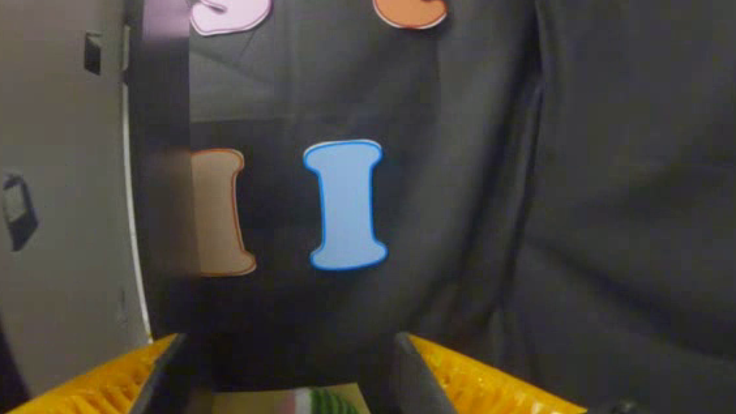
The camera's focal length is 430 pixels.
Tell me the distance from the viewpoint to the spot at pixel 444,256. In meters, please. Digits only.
0.919
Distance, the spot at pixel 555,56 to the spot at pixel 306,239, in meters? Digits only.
0.714
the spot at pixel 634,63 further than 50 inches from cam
no
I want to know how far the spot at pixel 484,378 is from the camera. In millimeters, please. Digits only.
114
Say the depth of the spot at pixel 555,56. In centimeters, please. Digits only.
81.8
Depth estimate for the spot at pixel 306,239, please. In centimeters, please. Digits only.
91.6
